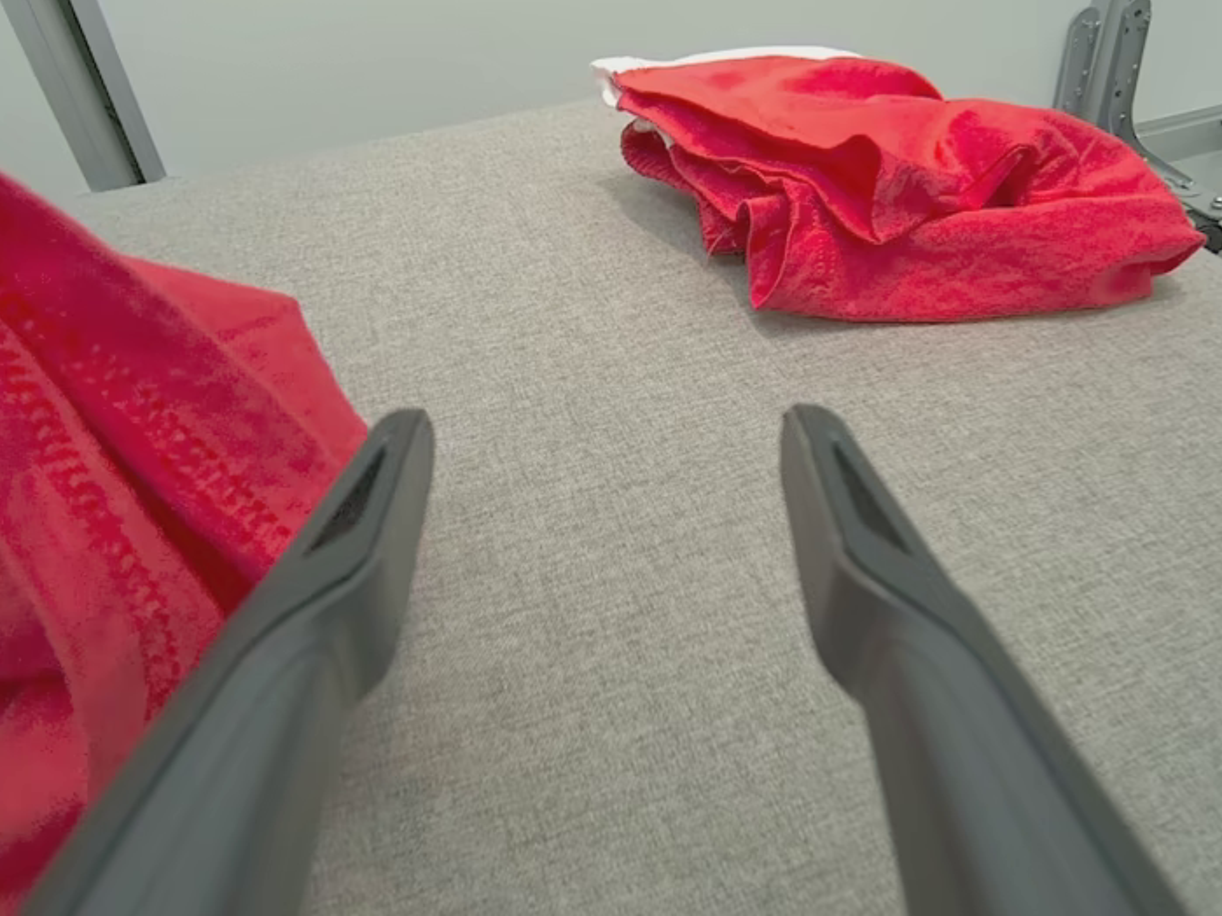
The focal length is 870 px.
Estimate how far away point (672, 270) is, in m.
0.32
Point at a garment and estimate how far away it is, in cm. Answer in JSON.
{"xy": [913, 205], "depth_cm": 26.4}
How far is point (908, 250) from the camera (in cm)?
27.2
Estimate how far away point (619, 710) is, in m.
0.19
